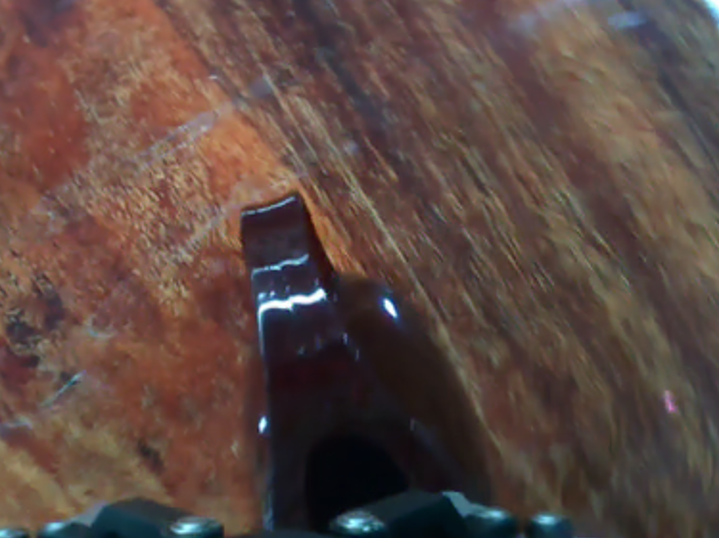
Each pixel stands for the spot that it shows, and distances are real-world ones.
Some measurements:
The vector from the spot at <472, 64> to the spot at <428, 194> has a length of 6.3 cm.
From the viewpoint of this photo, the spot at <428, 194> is 41.2 cm away.
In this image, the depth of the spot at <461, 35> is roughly 40.0 cm.
